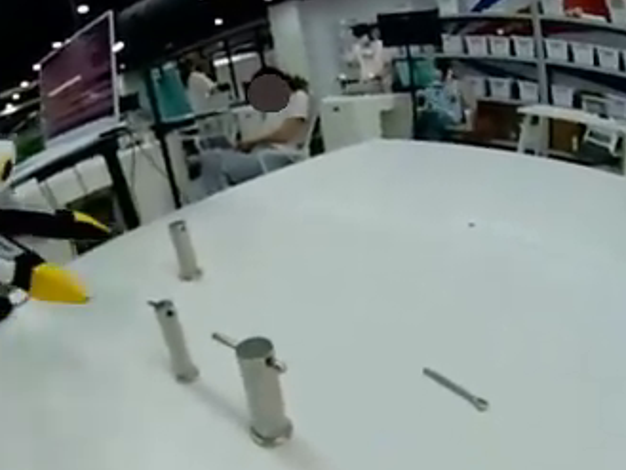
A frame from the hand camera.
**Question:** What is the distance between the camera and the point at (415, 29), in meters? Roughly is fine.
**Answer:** The z-distance from the camera to the point at (415, 29) is 3.44 m.

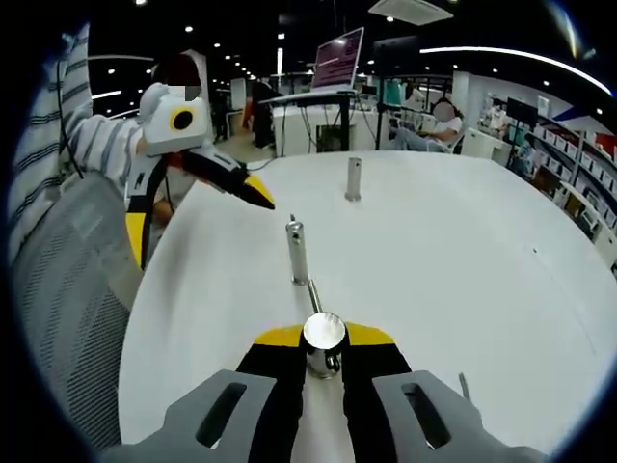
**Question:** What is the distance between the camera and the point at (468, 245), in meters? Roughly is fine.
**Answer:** The z-distance from the camera to the point at (468, 245) is 0.22 m.

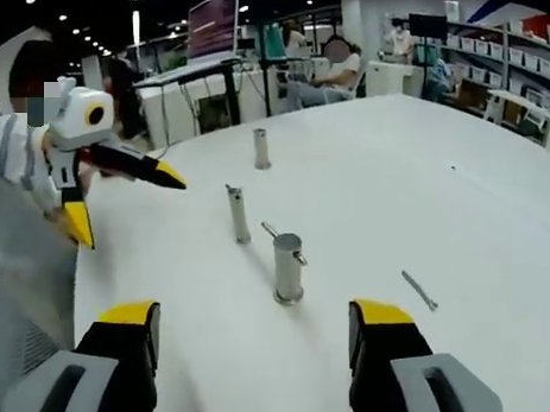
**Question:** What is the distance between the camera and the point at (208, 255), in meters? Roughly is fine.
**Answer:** The z-distance from the camera to the point at (208, 255) is 0.25 m.

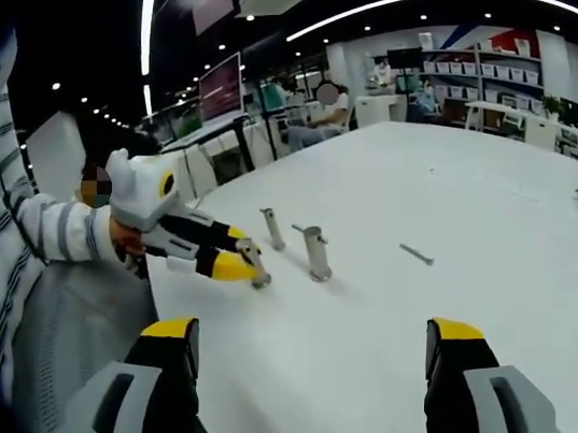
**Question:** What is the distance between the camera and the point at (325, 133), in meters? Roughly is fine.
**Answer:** The z-distance from the camera to the point at (325, 133) is 2.14 m.

